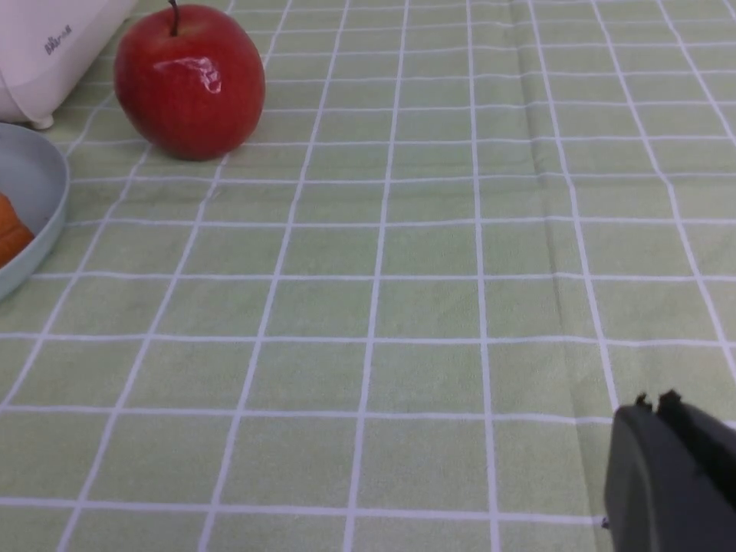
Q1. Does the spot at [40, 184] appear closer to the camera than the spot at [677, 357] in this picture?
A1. nope

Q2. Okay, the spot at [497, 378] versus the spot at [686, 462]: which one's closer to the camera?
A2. the spot at [686, 462]

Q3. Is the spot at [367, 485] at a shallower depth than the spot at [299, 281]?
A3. yep

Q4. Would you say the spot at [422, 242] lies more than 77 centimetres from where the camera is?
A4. nope

